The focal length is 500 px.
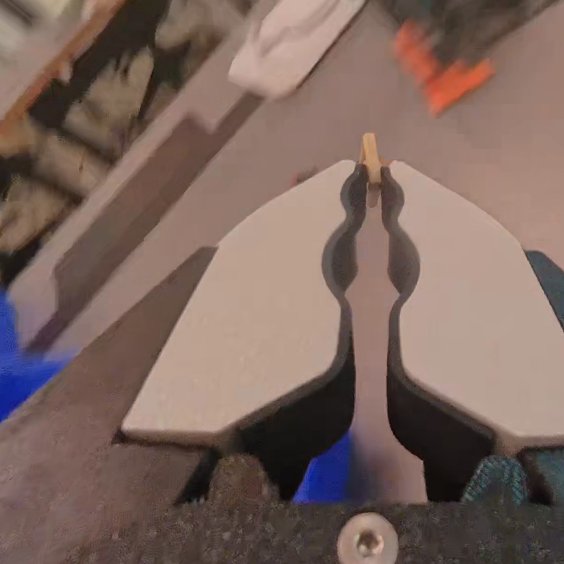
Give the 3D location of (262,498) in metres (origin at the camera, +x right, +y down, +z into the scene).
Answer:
(-0.001, 0.023, 0.062)

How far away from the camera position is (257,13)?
0.62m

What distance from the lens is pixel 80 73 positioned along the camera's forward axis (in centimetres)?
175.4

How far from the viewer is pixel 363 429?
0.28m

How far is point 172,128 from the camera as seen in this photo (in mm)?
626

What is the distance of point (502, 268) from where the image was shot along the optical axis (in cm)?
8.5

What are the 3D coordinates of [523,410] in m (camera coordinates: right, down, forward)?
(0.033, 0.017, 0.065)

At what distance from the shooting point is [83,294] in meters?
0.58

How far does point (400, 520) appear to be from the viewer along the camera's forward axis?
2.14 inches

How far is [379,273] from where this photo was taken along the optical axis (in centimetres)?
31.1

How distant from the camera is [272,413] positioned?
0.230ft

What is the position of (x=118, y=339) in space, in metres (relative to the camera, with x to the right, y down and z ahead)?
(-0.023, 0.007, 0.084)
